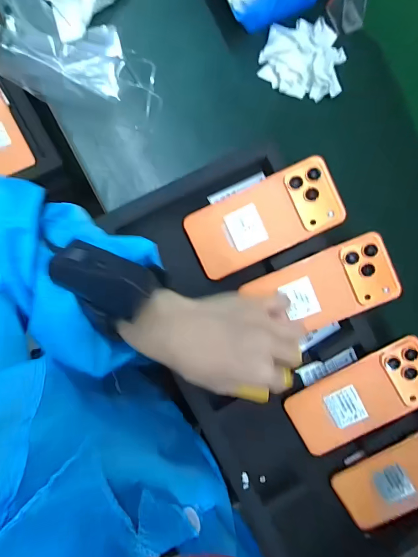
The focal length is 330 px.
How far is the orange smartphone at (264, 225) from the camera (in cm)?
36.1
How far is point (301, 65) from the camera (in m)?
0.38
